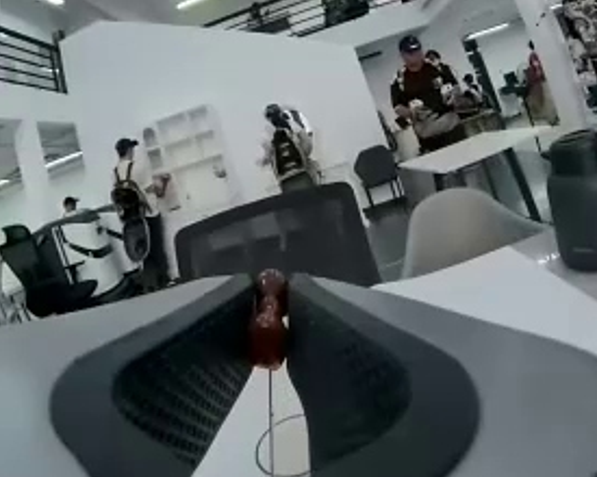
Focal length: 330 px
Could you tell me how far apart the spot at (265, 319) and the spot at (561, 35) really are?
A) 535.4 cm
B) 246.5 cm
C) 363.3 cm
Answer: C
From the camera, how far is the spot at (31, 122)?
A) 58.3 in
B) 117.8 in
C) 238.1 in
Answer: B
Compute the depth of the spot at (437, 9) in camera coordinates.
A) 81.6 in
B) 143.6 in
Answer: B
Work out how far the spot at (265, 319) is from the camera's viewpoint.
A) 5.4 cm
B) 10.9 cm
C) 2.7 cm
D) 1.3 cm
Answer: B
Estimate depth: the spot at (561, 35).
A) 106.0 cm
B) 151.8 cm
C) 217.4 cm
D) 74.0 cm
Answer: C
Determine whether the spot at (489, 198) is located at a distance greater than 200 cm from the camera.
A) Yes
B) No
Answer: B
